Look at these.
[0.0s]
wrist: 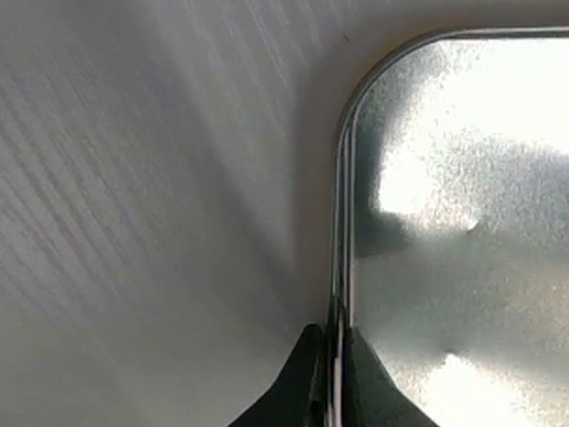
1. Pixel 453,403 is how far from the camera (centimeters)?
about 15.5 centimetres
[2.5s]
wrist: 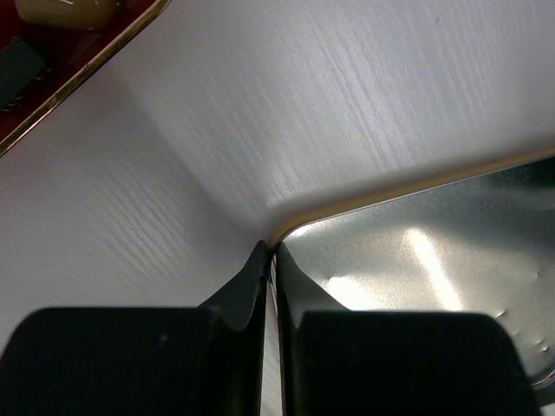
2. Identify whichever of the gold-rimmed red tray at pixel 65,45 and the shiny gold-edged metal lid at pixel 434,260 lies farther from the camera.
the shiny gold-edged metal lid
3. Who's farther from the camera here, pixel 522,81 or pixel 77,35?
pixel 522,81
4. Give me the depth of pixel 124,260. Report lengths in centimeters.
about 14.0 centimetres
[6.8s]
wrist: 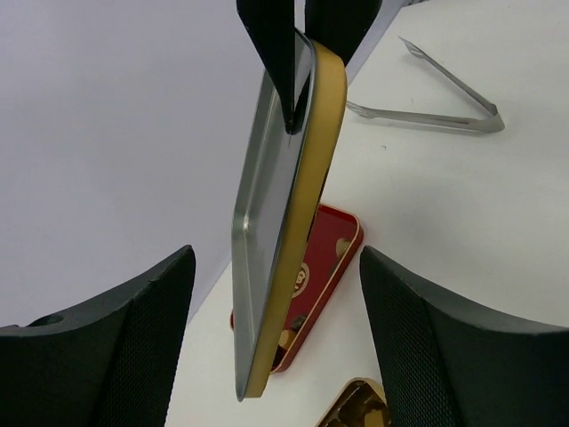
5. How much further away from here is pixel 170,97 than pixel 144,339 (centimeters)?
about 49.4 centimetres
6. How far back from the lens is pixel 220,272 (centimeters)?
about 71.3 centimetres
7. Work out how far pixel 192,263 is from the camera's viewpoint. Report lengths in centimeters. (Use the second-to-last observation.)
about 14.6 centimetres
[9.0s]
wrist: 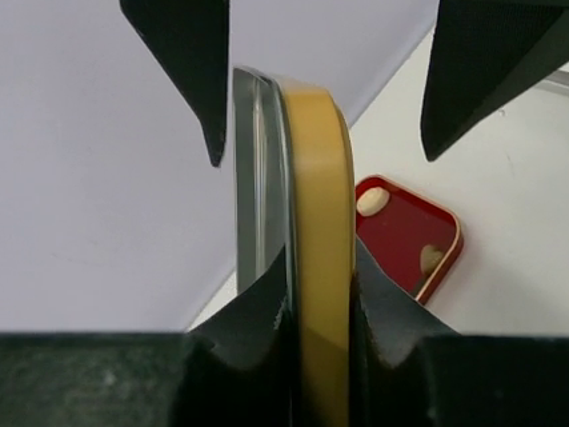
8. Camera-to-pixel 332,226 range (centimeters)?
about 9.1 centimetres
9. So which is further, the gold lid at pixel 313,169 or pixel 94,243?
pixel 94,243
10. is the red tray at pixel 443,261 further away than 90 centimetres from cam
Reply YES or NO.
NO
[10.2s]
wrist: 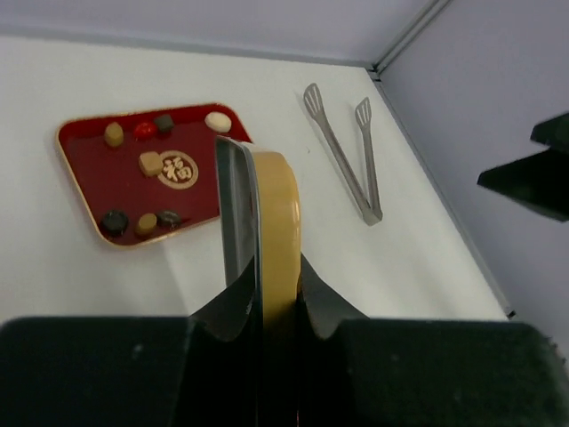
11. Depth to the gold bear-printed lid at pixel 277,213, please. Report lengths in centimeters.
about 8.9 centimetres
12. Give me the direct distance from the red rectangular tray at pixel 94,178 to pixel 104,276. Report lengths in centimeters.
about 11.4 centimetres
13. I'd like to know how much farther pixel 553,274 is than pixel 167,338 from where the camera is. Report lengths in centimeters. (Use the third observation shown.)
about 16.2 centimetres
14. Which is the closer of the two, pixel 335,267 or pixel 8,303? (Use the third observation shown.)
pixel 335,267
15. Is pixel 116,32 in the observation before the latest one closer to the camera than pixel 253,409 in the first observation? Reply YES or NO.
NO
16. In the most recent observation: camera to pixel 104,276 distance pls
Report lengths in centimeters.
about 35.3 centimetres
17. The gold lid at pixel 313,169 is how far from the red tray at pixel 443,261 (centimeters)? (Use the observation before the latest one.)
about 37.2 centimetres
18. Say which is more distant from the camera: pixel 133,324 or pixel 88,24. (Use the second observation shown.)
pixel 88,24
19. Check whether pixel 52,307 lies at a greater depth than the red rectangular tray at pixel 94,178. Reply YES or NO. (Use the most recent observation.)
NO
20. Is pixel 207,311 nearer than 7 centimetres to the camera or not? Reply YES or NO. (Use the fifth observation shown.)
NO
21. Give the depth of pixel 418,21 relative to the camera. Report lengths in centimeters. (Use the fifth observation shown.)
about 77.2 centimetres
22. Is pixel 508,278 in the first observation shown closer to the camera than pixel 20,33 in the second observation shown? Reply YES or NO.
NO
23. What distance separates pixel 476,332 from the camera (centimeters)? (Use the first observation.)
about 14.6 centimetres
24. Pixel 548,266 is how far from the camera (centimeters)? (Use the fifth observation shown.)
about 69.7 centimetres
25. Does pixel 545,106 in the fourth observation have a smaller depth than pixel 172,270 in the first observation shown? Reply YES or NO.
NO
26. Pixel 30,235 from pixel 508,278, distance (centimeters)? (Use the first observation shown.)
about 8.9 centimetres
